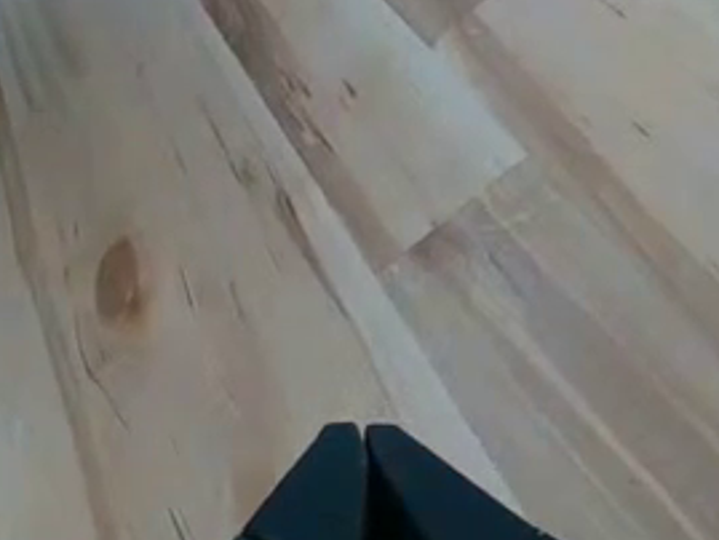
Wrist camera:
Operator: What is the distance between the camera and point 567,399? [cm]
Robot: 16.6
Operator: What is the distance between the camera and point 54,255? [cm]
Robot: 27.2
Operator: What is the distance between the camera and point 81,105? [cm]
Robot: 30.4
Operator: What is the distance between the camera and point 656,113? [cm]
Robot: 18.6
